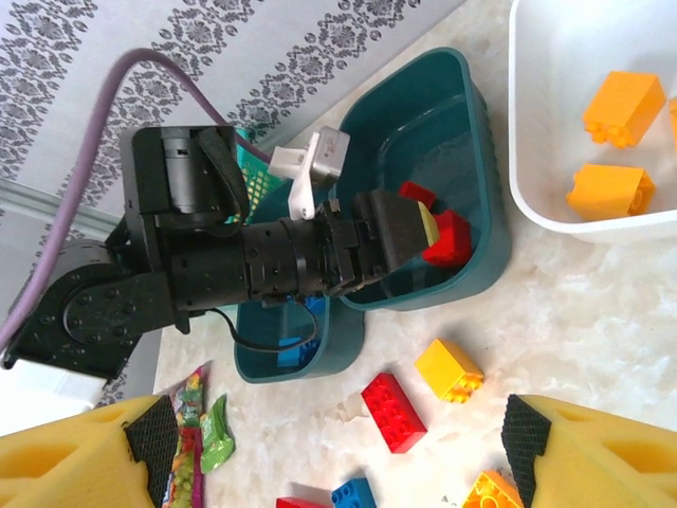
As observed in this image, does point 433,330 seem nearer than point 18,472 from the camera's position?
No

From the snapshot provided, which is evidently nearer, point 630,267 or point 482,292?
point 630,267

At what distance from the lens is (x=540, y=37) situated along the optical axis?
352 millimetres

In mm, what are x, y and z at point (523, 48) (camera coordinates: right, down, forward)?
(149, -170, 334)

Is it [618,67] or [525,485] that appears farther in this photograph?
[618,67]

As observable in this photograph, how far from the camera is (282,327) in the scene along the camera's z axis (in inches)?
21.08

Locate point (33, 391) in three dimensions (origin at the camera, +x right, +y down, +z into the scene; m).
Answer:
(-0.162, 0.070, 0.218)

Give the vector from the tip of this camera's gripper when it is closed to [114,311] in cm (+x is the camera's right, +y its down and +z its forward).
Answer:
(-12.2, -0.6, 13.2)

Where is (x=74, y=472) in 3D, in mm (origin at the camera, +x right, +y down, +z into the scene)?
(-39, 31, 60)

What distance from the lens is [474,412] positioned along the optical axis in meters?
0.333

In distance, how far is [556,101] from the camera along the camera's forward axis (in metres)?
0.351

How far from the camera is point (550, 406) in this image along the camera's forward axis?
0.082 metres

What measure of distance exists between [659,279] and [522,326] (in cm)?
9.5

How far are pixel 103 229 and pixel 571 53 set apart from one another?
858 mm

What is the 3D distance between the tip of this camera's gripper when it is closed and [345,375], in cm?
36.3

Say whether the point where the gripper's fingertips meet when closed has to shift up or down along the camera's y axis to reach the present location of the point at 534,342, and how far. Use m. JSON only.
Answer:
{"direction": "down", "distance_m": 0.029}

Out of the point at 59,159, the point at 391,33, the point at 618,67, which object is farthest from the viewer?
the point at 59,159

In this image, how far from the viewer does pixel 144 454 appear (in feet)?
0.261

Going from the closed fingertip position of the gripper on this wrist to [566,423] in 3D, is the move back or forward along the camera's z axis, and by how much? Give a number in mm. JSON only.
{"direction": "back", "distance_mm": 20}

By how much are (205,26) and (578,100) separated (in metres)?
0.422

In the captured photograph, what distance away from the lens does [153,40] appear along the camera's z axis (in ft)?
1.692

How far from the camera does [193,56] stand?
53.8 centimetres

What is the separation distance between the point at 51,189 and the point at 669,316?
0.930 metres

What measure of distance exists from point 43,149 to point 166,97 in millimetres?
259

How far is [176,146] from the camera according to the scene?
23.9cm

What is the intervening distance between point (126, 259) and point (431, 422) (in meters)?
0.274

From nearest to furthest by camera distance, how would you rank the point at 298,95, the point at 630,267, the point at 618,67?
the point at 630,267 < the point at 618,67 < the point at 298,95
